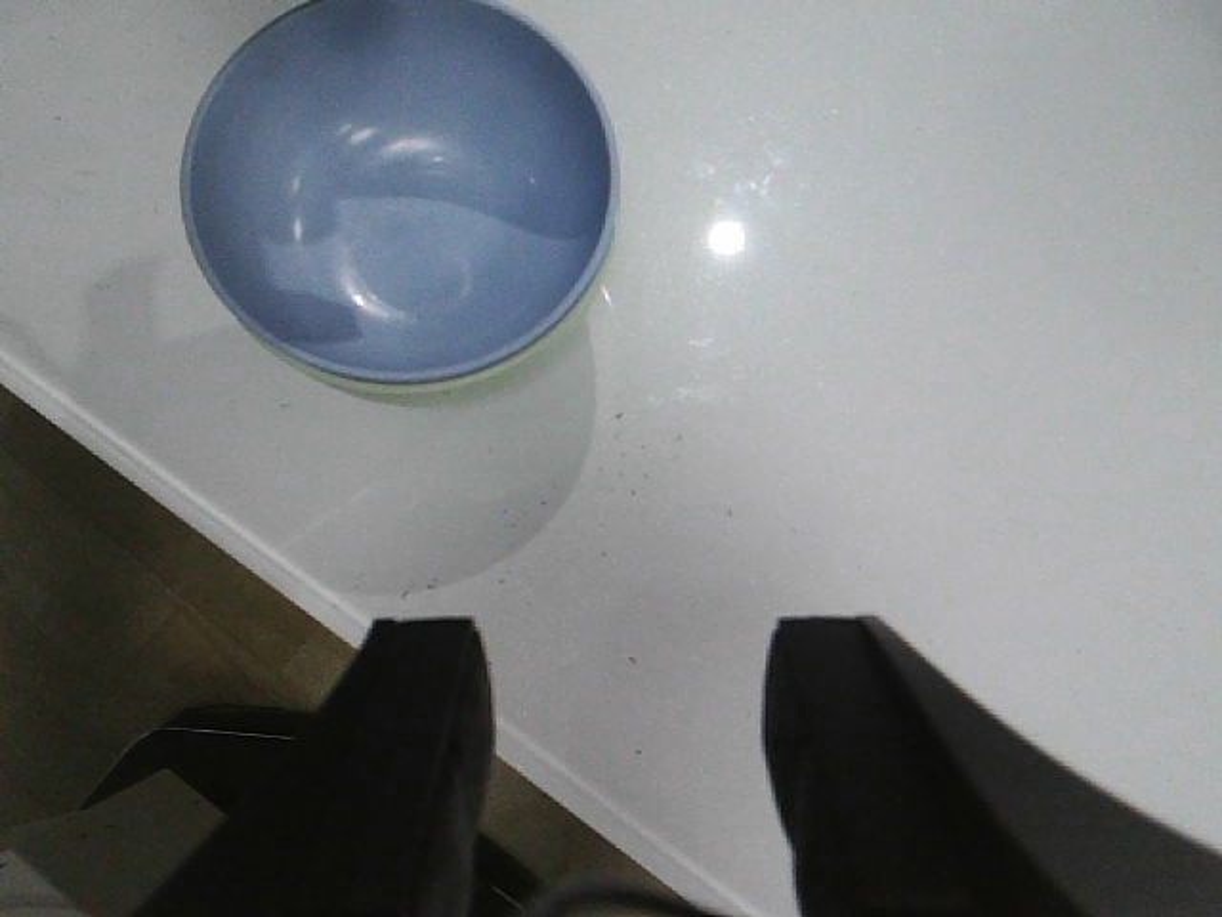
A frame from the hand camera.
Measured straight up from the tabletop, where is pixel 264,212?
~4.5 cm
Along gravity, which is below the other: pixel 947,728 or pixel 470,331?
pixel 470,331
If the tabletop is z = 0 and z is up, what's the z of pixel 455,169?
~2.2 cm
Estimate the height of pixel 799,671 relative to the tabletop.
~22.3 cm
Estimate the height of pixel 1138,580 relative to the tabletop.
~0.0 cm
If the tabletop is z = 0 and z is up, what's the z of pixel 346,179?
~3.1 cm
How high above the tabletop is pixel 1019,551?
~0.0 cm
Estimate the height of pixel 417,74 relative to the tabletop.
~5.1 cm
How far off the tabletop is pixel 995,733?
~23.5 cm
